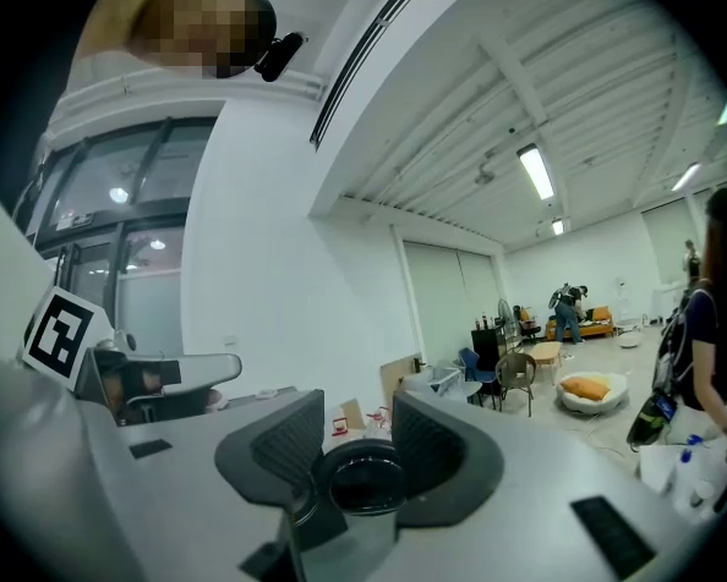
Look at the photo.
Report the point-to-point distance between the spot at pixel (291, 254) and the spot at pixel (400, 224). (in feet) Straight line: 5.0 feet.
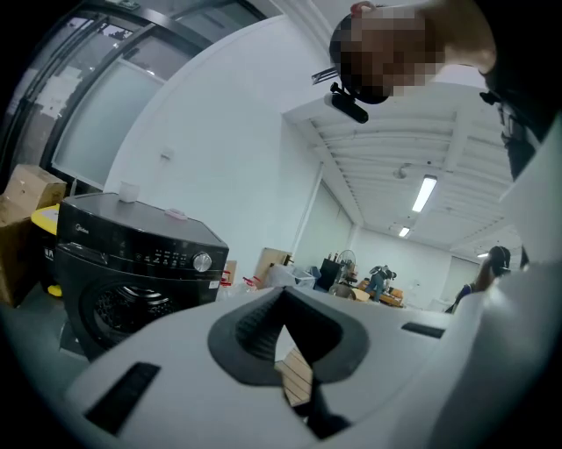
Report the point-to-point distance between the spot at pixel (248, 129) and the spot at pixel (239, 103). (in feet) Straight line: 0.9 feet.
